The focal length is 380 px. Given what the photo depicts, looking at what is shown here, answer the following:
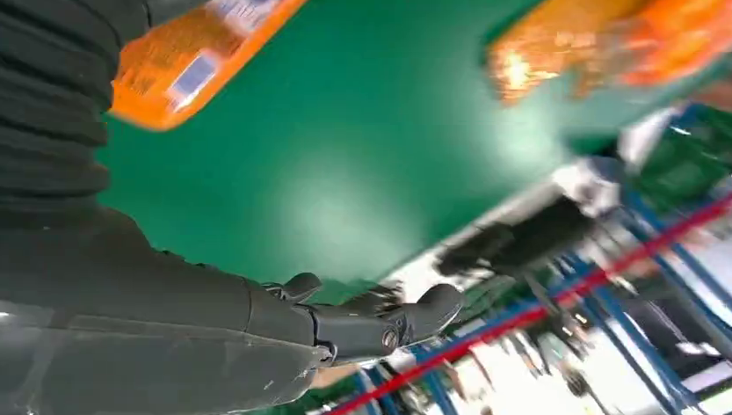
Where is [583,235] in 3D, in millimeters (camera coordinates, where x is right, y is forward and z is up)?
(509, 885, -65)

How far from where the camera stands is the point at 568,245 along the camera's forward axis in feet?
2.918

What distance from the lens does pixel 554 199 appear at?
0.908 m

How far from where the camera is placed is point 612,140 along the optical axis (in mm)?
704

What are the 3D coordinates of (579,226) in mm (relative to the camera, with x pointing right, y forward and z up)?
(504, 890, -45)

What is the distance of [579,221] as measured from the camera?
0.896 meters

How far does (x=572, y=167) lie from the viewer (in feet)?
2.426

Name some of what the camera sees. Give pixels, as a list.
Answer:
- bottle (198, 61)

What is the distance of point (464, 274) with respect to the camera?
0.885 metres

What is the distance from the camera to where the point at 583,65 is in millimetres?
462

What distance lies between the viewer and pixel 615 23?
419 millimetres
